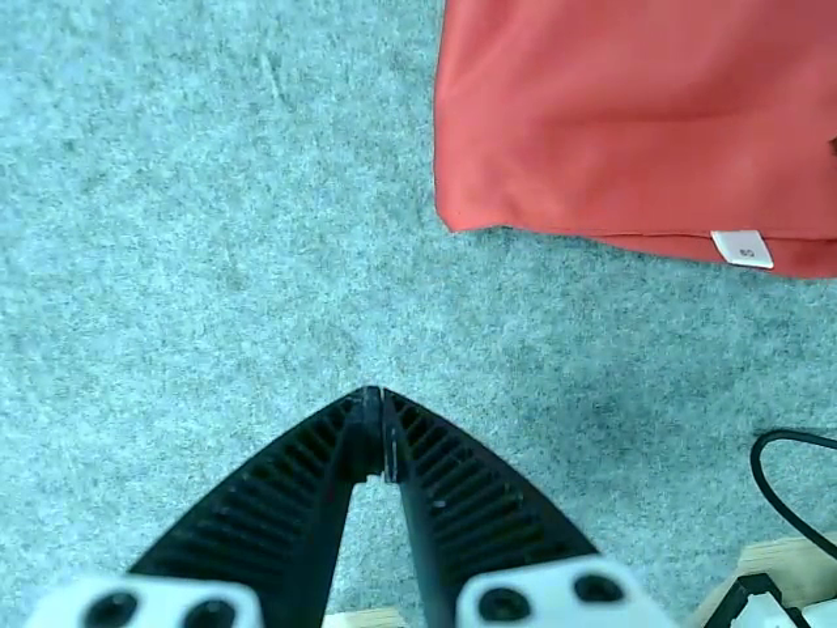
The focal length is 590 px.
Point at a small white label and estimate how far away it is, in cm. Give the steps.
Pixel: (743, 247)
Edge pixels: (717, 249), (768, 249)
Apparent span = 768 - 717 = 51 px
Actual span ~ 1.8 cm
Distance from the camera = focal length * actual span / apparent span = 590 * 1.8 / 51 = 20.8 cm
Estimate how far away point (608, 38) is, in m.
0.19
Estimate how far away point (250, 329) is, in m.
0.24
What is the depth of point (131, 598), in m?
0.07
